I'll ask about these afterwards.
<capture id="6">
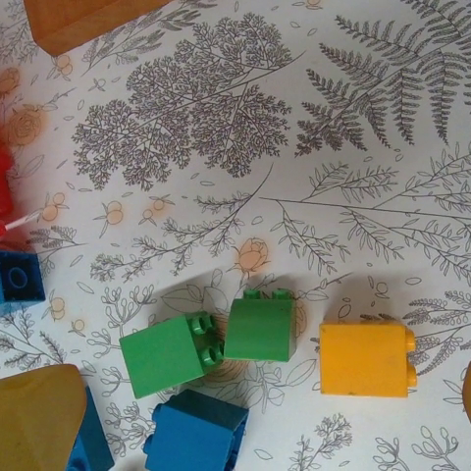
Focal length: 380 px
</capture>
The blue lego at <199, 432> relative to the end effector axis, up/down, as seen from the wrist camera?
Down: 9.0 cm.
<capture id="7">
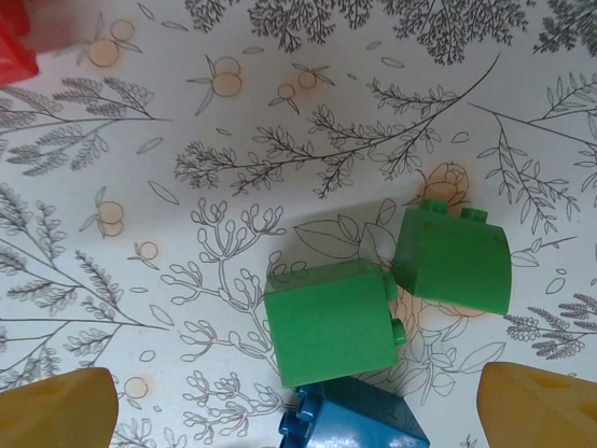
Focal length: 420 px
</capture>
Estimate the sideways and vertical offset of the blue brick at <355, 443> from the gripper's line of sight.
Right: 1.9 cm / down: 4.9 cm.
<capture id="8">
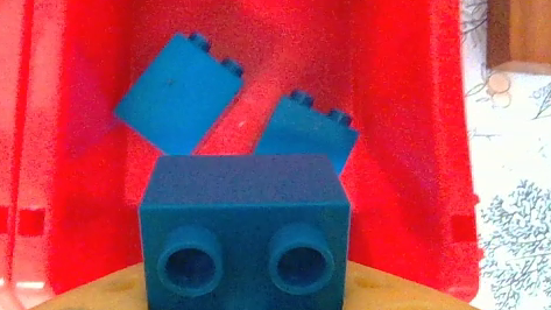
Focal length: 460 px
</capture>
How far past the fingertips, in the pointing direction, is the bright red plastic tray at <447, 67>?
4.8 cm.
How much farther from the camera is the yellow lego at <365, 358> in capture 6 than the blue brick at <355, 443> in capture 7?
3.7 cm.
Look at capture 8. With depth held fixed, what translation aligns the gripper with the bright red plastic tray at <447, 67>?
Right: 5.7 cm / up: 3.0 cm.
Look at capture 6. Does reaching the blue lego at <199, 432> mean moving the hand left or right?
Left.
